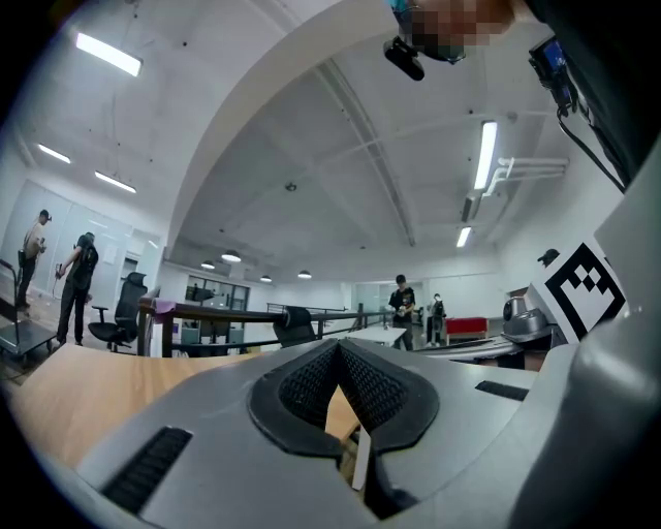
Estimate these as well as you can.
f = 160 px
Input: Compute the depth of pixel (215, 288) in camera coordinates. [meters] Answer in JSON.
Output: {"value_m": 5.13}
Input: Compare the depth of pixel (247, 205) and pixel (368, 257); which is closer to the camera? Answer in JSON.
Output: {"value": "pixel (247, 205)"}
Input: Okay, pixel (405, 344) versus pixel (441, 254): which one's closer to the camera? Answer in JSON.
Output: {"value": "pixel (405, 344)"}
Input: closest to cam between pixel (458, 244) and pixel (248, 248)? Answer in JSON.
Output: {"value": "pixel (458, 244)"}
